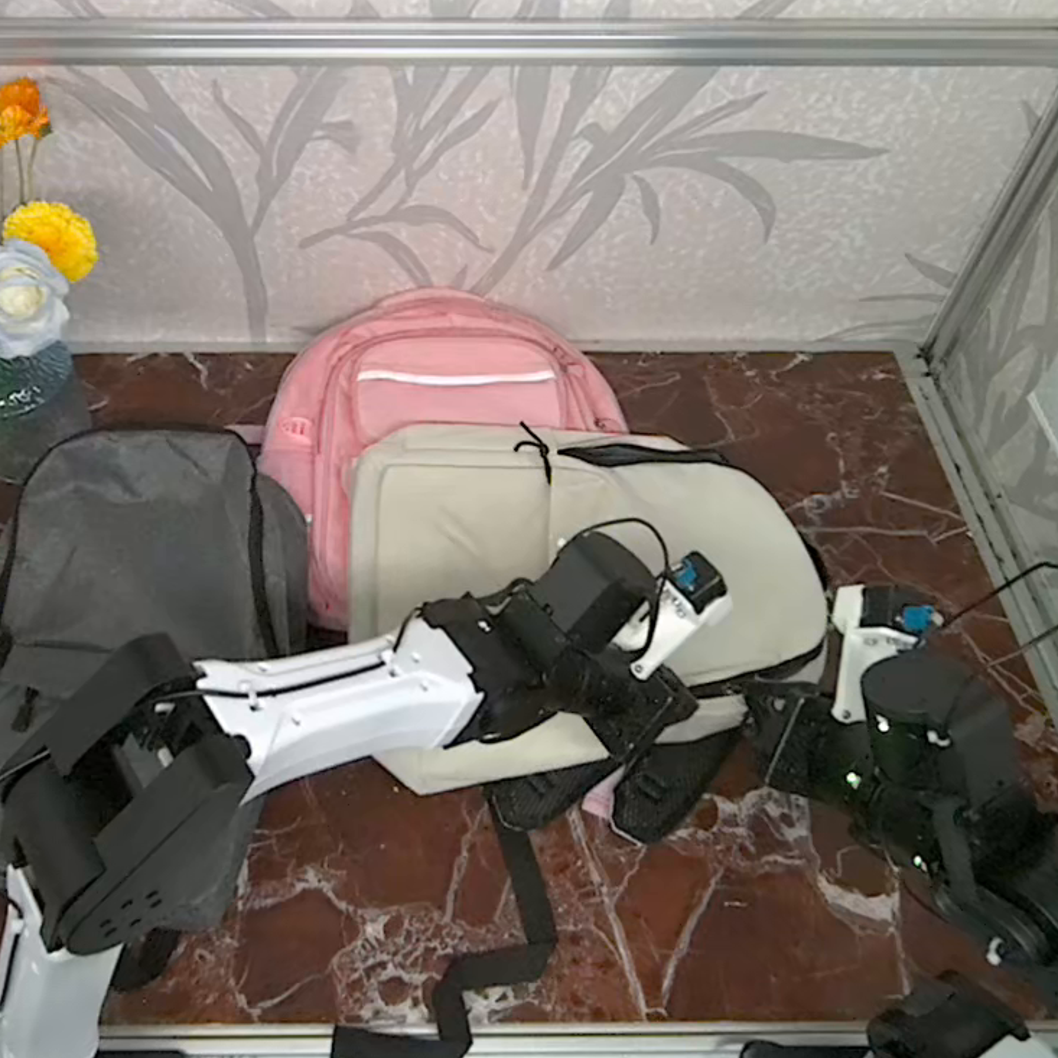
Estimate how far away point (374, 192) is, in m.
1.117
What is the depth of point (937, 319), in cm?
123.8
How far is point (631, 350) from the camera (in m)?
1.238
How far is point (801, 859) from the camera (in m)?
0.866
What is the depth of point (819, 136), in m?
1.069
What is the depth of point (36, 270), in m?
0.813
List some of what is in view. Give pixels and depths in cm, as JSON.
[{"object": "artificial flower bouquet", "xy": [13, 270], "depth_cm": 82.0}]
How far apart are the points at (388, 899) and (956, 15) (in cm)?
92.5
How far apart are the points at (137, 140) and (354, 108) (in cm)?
22.1
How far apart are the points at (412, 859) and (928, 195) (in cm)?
85.2
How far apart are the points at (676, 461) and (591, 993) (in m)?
0.479
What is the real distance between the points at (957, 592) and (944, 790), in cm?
55.6
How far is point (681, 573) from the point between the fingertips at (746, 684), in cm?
10.7
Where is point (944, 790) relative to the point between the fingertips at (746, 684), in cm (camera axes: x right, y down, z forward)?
3.1, 0.7, -21.4
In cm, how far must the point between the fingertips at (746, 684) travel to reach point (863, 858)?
22.9
